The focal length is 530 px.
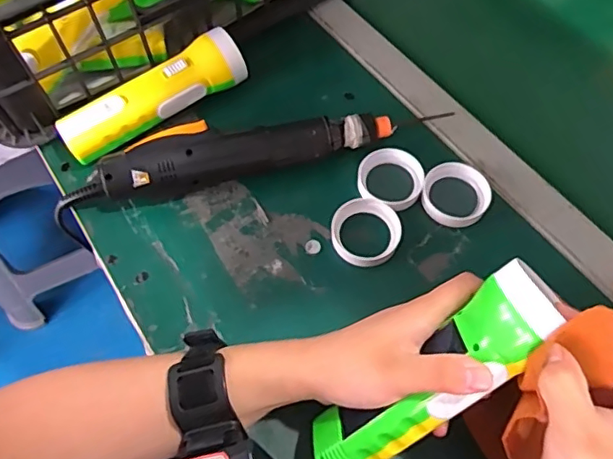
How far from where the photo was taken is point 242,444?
1.036 feet

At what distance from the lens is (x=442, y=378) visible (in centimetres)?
28.5

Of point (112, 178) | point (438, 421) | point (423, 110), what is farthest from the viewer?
point (423, 110)

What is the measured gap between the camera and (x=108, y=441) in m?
0.332

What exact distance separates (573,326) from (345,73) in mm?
339

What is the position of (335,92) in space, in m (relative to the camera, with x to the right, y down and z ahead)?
(0.028, -0.133, 0.507)

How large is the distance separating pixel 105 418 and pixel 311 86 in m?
0.337

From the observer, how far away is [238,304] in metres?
0.410

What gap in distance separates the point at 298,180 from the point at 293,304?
0.386ft

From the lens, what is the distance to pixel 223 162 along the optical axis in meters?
0.437

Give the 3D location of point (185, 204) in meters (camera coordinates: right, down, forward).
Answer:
(-0.102, -0.022, 0.451)

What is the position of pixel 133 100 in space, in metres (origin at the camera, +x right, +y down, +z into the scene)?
(-0.151, -0.113, 0.458)

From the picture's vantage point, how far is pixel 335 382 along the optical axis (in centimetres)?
31.1

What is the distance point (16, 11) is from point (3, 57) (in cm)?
4.7

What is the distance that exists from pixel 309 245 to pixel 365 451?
165 millimetres

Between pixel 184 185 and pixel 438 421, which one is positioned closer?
pixel 438 421

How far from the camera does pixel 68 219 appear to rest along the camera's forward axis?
0.447m

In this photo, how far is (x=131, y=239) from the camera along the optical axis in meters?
0.436

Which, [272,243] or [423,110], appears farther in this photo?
[423,110]

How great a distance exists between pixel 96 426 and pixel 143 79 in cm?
28.6

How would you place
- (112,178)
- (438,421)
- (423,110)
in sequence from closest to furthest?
(438,421), (112,178), (423,110)

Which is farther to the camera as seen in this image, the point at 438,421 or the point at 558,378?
the point at 438,421
